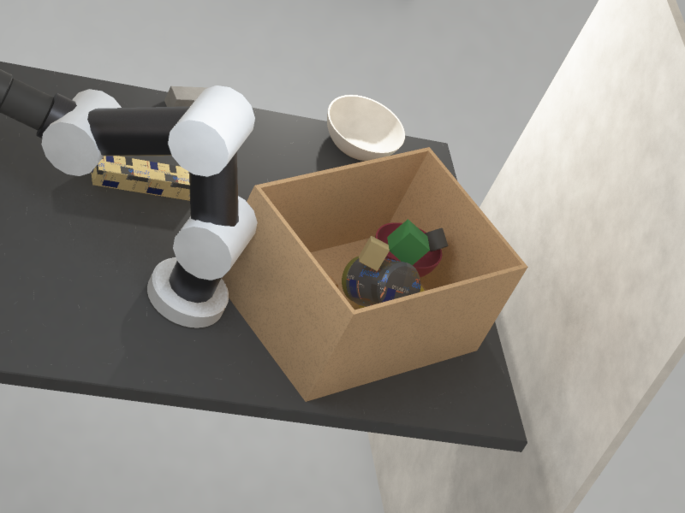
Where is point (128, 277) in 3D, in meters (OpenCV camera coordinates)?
(-0.362, 0.036, 4.002)

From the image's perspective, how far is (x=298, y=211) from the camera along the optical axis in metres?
4.08

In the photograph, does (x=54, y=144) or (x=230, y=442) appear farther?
(x=230, y=442)

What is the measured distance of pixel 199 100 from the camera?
378.8 centimetres

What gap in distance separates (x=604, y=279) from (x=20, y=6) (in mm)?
2042

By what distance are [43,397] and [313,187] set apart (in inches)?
41.56

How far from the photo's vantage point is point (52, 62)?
18.367ft

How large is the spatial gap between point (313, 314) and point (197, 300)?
211mm

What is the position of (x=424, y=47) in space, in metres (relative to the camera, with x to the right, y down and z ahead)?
(0.215, -0.550, 6.208)

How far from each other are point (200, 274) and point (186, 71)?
76.16 inches

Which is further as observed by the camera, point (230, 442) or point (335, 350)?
point (230, 442)

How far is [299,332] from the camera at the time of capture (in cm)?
392.8

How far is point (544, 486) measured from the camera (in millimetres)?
4315

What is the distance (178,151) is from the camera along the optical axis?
3.77 meters

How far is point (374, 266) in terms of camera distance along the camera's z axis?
3.99m

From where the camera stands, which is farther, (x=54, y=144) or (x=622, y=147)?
(x=622, y=147)

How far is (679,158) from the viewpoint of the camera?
4.03 meters
